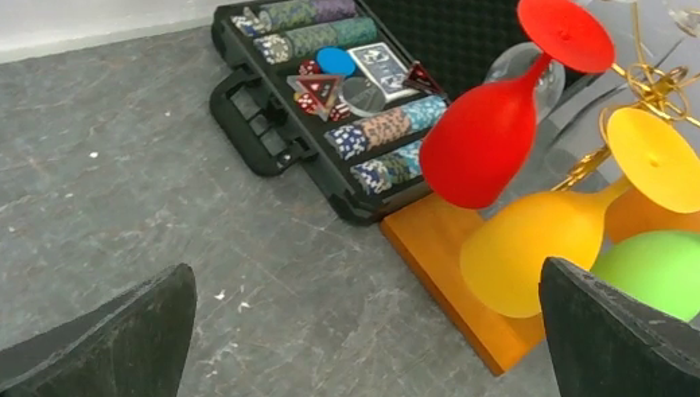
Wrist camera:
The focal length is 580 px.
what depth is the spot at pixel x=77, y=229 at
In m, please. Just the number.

0.563

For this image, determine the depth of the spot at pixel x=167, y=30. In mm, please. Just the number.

750

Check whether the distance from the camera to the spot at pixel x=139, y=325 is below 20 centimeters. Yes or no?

yes

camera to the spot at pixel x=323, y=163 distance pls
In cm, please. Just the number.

64.5

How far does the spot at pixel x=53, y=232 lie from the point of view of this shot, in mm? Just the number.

555

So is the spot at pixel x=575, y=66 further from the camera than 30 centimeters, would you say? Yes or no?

yes

